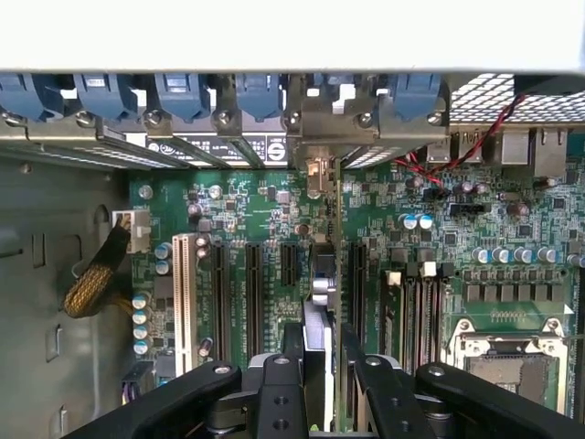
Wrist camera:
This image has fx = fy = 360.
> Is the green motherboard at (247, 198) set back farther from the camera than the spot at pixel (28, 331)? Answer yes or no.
yes
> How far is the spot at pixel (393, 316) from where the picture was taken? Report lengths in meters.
0.218 m
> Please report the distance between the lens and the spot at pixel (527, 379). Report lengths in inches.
8.7 in
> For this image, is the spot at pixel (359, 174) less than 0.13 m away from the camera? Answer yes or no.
no
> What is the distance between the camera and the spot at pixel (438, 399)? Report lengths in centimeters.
9.4 cm
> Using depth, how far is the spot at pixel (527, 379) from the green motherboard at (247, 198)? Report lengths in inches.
8.1 in
